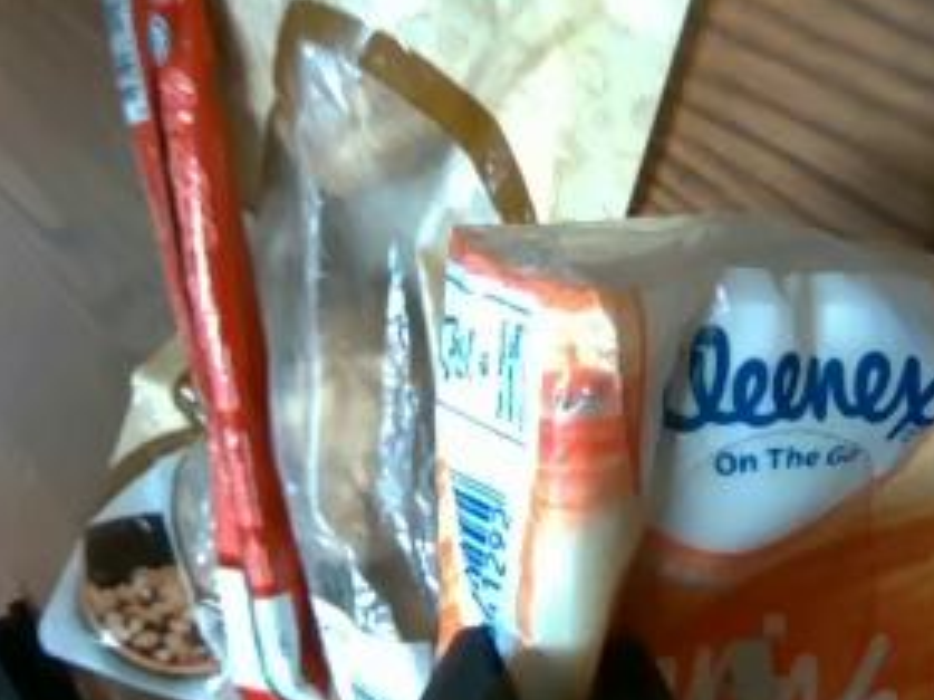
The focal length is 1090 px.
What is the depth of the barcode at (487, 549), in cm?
8.3
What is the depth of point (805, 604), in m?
0.09
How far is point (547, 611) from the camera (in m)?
0.08
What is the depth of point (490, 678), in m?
0.08
